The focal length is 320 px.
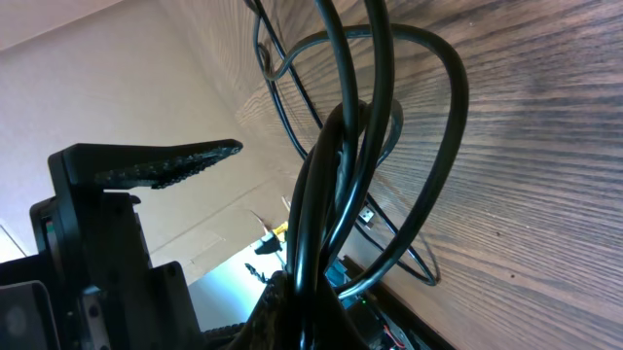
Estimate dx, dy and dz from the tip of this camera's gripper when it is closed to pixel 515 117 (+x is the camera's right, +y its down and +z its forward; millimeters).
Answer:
(75, -55, 18)

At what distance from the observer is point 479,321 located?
246mm

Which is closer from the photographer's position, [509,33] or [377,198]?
[509,33]

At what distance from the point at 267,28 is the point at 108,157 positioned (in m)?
0.177

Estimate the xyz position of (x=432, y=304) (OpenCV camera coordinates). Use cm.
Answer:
(12.8, 13.7, 32.6)

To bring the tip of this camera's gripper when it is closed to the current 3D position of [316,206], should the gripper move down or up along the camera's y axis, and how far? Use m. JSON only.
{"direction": "up", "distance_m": 0.026}

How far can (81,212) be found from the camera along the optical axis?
0.145 meters

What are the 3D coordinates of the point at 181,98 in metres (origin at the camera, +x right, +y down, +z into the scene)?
(-0.366, -0.214, 0.906)

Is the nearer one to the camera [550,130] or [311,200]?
[311,200]

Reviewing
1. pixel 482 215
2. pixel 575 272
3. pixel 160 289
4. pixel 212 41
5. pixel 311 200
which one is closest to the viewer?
pixel 311 200

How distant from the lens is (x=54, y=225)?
143 millimetres

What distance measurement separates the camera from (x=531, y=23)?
9.0 cm

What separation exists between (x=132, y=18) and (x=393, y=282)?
927 millimetres

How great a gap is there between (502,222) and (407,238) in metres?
0.086

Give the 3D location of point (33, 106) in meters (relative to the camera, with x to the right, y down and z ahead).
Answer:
(-0.706, -0.171, 0.802)

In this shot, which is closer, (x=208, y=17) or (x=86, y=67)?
(x=208, y=17)

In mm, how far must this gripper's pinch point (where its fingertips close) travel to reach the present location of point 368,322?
445

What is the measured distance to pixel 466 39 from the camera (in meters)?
0.112

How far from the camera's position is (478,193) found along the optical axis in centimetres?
15.7

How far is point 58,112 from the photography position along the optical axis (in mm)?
819

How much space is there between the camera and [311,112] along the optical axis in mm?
299

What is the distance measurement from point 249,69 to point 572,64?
1.274ft

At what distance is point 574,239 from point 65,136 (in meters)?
1.035

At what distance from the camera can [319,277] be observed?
85mm

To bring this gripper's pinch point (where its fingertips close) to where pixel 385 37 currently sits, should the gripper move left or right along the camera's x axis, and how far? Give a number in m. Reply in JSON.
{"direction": "right", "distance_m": 0.021}

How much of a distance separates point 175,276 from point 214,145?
0.091m

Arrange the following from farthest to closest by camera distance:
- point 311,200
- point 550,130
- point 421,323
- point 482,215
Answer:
1. point 421,323
2. point 482,215
3. point 550,130
4. point 311,200
